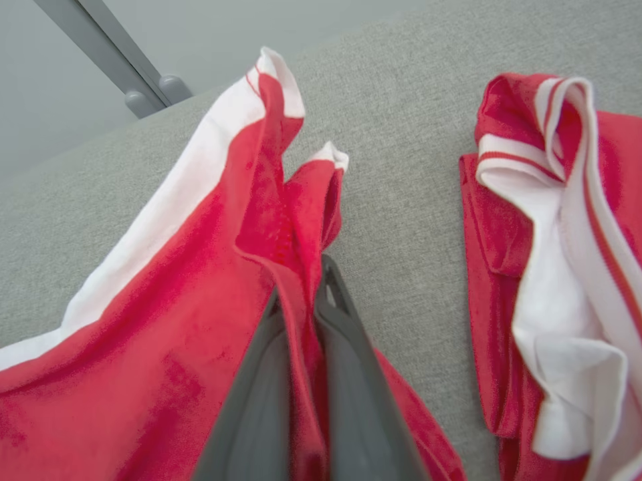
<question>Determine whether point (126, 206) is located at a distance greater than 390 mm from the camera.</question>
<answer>No</answer>
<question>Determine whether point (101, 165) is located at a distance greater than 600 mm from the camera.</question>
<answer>No</answer>
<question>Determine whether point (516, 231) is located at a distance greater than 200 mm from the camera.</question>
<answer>No</answer>
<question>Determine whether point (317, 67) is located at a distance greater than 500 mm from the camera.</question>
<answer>No</answer>
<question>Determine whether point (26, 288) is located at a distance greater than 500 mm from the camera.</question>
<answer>No</answer>
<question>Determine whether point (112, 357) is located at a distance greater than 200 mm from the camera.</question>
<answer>No</answer>
